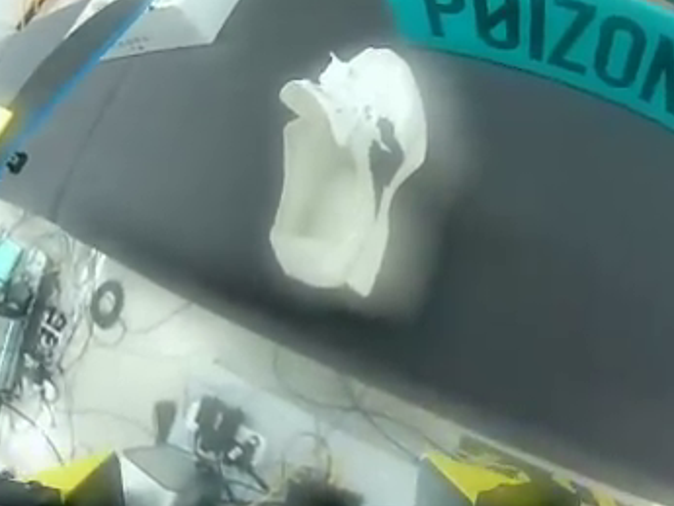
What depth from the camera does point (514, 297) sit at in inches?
14.36

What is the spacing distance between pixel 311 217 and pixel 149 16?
0.505 meters

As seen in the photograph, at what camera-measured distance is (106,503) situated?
2.95 inches

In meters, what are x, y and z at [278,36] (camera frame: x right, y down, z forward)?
(-0.076, -0.334, 0.565)

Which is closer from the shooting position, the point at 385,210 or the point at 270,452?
the point at 385,210

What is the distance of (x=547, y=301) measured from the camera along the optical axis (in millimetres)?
353

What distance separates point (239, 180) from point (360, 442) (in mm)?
772

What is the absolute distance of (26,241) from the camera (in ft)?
5.922

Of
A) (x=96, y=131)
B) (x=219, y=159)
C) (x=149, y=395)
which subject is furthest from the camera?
(x=149, y=395)

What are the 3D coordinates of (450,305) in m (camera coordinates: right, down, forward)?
(0.109, 0.047, 0.382)

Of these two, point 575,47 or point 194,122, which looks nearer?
point 575,47

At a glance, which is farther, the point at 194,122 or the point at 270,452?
the point at 270,452

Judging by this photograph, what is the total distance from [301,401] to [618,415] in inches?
35.94

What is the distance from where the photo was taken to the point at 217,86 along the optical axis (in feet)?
1.873

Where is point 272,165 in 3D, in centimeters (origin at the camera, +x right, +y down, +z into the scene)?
(-7.6, -10.8, 49.3)

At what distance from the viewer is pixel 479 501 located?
0.074 metres

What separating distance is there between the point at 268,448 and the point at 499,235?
91.1 cm

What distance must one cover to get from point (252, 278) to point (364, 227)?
15.4 centimetres

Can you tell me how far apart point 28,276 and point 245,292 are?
6.104 feet

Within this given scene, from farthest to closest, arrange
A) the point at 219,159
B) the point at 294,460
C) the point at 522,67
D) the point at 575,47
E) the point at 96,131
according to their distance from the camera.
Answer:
the point at 294,460
the point at 96,131
the point at 219,159
the point at 522,67
the point at 575,47

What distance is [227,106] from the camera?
0.550 m

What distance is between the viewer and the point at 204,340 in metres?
1.311

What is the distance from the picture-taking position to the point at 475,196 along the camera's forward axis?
40.5 centimetres
